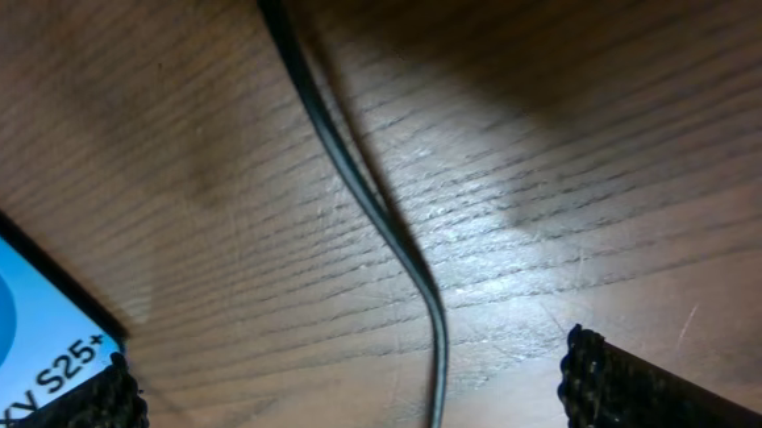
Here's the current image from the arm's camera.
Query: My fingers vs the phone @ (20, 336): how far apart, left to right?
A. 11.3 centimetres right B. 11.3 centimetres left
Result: B
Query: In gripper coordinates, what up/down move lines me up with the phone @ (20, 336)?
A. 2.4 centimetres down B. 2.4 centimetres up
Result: A
